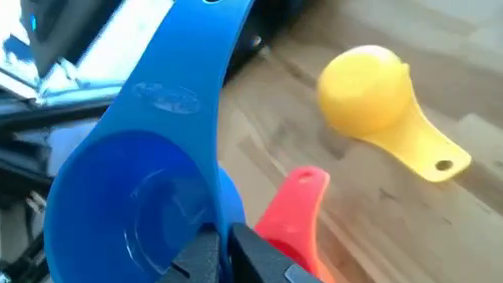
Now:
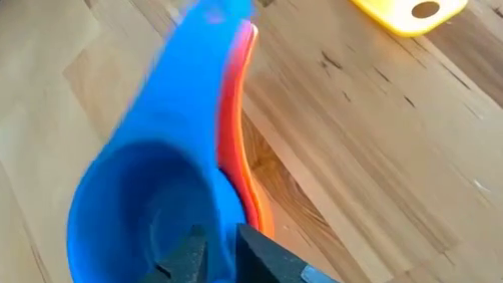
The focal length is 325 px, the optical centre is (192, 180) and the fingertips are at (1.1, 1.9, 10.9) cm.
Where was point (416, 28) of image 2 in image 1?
[439, 177]
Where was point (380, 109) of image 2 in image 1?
[425, 226]
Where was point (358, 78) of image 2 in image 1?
[408, 206]
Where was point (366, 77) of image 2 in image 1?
[414, 206]
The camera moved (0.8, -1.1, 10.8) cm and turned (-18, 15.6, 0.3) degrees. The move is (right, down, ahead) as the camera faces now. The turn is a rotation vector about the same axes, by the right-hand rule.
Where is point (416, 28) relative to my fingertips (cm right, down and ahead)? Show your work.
Same point in image 1: (439, 177)
Lens distortion: small
With the camera's turn undone = (439, 177) rotated by (18, -15.6, -0.3) degrees = (329, 78)
Shift in x = 329 - 416 = -87 px
Pixels from centre = 329 - 192 = 137 px
Depth = (focal length * move right - pixels from centre * move ahead) / shift = (325 * 0.8 - 137 * 10.8) / (-87) = (260 - 1479.6) / (-87) = -1219.6 / (-87) = 14.0 cm
Right of the camera ~ 9.8 cm
Down from the camera ~ -6.6 cm
From the fingertips = (right, down, depth) - fingertips = (9.8, -6.6, 14.0) - (1.1, 1.9, 10.9) = (8.7, -8.5, 3.1) cm
Between the fingers? no
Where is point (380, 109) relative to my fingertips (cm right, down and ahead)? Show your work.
Same point in image 1: (425, 226)
Lens distortion: small
With the camera's turn undone = (425, 226) rotated by (18, -15.6, -0.3) degrees = (311, 122)
Shift in x = 311 - 380 = -69 px
Pixels from centre = 311 - 192 = 119 px
Depth = (focal length * move right - pixels from centre * move ahead) / shift = (325 * 0.8 - 119 * 10.8) / (-69) = (260 - 1285.2) / (-69) = -1025.2 / (-69) = 14.9 cm
Right of the camera = (x - centre x) * depth / focal length = (380 - 192) * 14.9 / 325 = 8.6 cm
Down from the camera = (y - centre y) * depth / focal length = (109 - 180) * 14.9 / 325 = -3.3 cm
From the fingertips = (right, down, depth) - fingertips = (8.6, -3.3, 14.9) - (1.1, 1.9, 10.9) = (7.5, -5.2, 4.0) cm
Between the fingers? no
